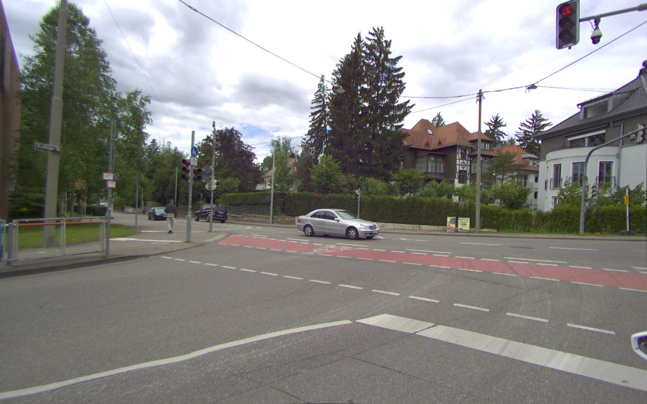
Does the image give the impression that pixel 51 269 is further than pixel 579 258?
No

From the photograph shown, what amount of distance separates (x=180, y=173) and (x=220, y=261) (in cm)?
558

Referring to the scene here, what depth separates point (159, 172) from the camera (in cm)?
6506

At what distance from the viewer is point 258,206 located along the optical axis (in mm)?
36976

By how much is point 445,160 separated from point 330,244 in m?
45.0

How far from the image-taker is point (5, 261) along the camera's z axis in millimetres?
7477

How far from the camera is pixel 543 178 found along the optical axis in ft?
117

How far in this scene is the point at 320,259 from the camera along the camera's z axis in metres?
8.86

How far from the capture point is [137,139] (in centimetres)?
2048

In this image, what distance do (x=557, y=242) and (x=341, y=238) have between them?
9207 millimetres

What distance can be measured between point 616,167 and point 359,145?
25.0m

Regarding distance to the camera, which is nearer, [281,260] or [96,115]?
[281,260]

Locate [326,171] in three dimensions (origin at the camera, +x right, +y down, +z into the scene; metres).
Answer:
(0.06, -3.28, 34.69)

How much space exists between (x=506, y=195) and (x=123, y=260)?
37.3 metres

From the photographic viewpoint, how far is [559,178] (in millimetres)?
32413

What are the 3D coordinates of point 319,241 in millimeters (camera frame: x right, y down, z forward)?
(-236, 1431, 13176)

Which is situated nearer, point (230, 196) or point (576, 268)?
point (576, 268)

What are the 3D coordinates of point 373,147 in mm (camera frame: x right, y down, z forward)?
(6170, -7162, 43100)

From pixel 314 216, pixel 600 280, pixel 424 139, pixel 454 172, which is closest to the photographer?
pixel 600 280

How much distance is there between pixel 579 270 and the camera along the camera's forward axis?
25.1 feet

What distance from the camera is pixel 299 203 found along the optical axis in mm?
33631

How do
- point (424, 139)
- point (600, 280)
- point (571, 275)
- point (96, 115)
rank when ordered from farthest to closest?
point (424, 139) > point (96, 115) > point (571, 275) > point (600, 280)

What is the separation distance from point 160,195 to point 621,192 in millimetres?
64978
